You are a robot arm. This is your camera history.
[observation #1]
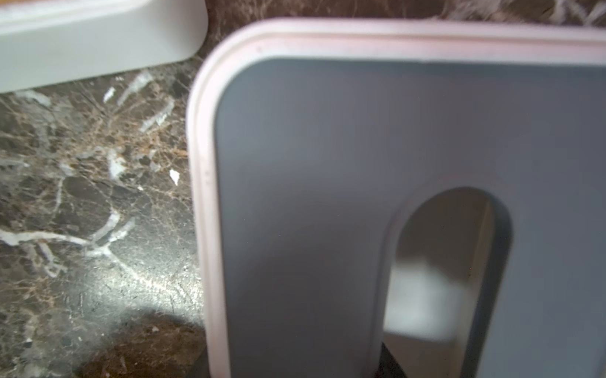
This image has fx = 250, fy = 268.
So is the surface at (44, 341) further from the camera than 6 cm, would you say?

Yes

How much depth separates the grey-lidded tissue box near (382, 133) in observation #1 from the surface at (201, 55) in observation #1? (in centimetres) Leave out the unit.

8.1

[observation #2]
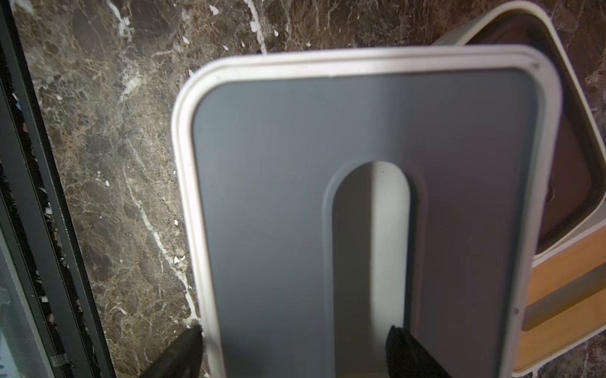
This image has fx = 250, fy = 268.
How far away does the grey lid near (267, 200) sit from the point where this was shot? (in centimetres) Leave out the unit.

7.7

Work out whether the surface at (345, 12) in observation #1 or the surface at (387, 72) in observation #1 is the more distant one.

surface at (345, 12) in observation #1

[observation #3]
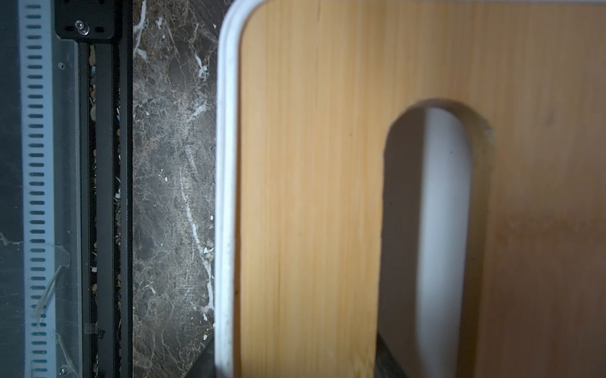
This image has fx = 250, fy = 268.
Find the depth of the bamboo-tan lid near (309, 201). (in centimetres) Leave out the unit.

7.2

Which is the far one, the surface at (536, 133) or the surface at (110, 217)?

surface at (110, 217)

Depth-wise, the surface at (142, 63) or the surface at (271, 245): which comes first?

surface at (271, 245)

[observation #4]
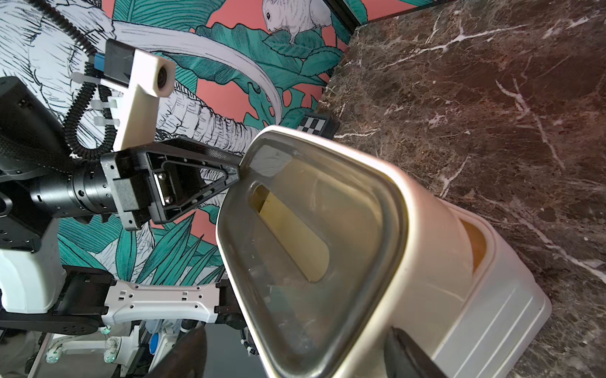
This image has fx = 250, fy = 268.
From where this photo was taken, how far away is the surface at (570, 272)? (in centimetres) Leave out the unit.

28.0

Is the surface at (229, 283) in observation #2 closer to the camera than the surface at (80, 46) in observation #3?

Yes

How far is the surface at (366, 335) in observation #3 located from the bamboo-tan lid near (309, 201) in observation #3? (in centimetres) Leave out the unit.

4.2

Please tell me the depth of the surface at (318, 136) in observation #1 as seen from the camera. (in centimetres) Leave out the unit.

5.2

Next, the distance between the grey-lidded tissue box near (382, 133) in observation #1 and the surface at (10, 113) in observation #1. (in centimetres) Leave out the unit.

18.1

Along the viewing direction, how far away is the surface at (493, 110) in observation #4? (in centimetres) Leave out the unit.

40.0

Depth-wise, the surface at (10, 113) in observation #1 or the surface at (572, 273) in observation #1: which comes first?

surface at (572, 273) in observation #1

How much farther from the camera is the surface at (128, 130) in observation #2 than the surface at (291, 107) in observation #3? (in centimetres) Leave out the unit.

15.6

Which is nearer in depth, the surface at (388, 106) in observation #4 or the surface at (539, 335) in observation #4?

surface at (539, 335) in observation #4

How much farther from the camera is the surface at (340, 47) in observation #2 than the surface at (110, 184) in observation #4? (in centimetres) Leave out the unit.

5.2

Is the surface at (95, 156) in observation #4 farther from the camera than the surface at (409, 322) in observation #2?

Yes

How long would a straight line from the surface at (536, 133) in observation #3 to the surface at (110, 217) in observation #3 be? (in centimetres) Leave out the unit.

39.0

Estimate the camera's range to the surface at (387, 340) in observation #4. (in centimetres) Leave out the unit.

8.9

